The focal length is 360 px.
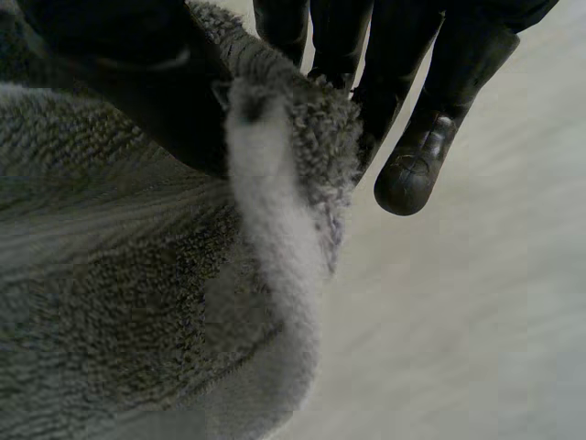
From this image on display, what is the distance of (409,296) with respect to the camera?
53.0 centimetres

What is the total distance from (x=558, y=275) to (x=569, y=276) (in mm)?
14

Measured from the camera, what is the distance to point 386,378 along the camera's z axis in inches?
20.64

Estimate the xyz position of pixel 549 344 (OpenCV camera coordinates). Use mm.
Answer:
(364, 178, 500)

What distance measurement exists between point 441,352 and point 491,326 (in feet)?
0.259

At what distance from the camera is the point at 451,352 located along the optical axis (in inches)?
20.29

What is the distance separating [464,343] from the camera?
0.514 meters

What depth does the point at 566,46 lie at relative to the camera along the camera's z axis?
53.4 cm

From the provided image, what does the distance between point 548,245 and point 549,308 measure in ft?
0.292

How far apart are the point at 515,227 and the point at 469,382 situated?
232 millimetres

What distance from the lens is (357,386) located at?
1.735 ft

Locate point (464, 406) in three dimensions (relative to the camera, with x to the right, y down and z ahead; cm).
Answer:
(24.8, 26.8, 50.6)

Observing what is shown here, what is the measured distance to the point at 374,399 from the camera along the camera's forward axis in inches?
20.62

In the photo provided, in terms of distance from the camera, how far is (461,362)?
20.16 inches
